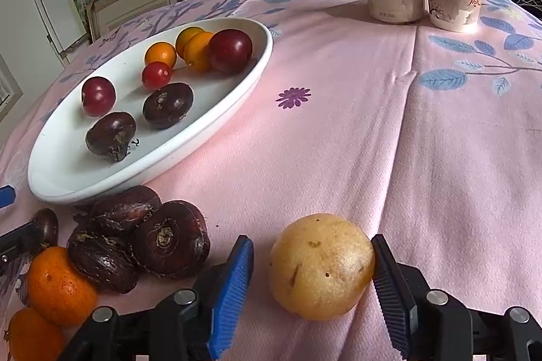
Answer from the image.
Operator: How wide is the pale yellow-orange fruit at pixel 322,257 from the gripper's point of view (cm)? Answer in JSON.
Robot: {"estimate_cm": 3.8}
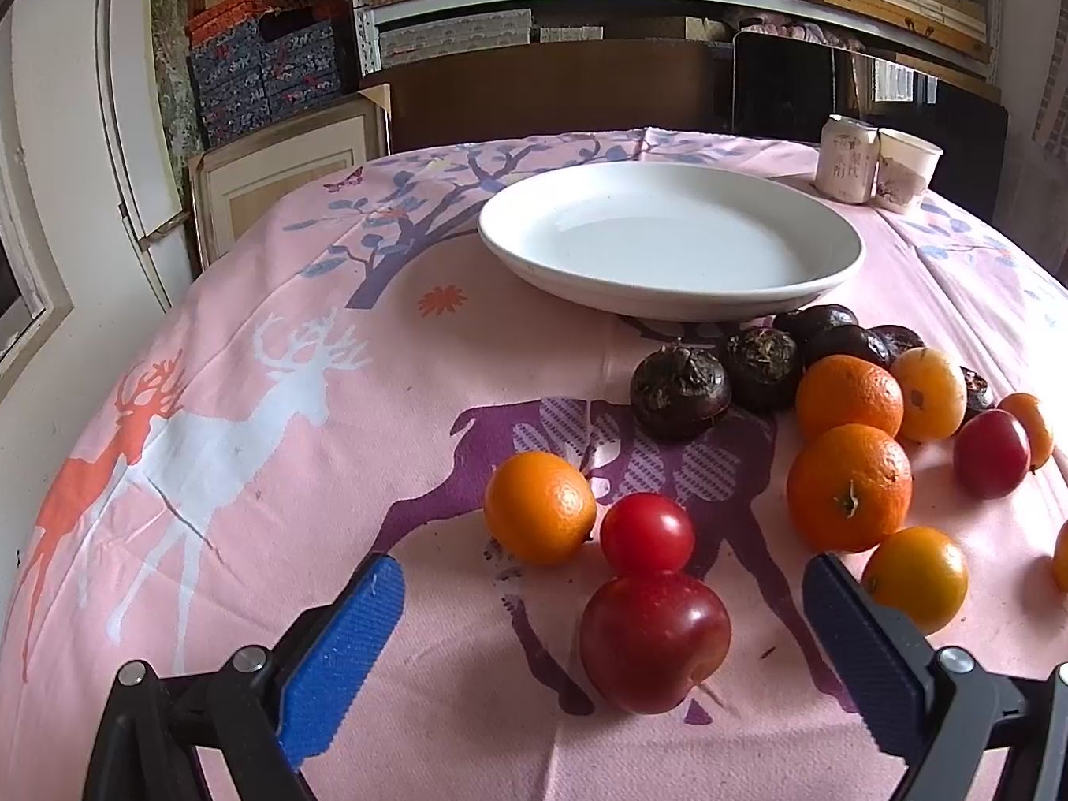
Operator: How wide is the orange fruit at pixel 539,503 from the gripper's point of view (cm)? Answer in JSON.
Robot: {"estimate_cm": 3.5}
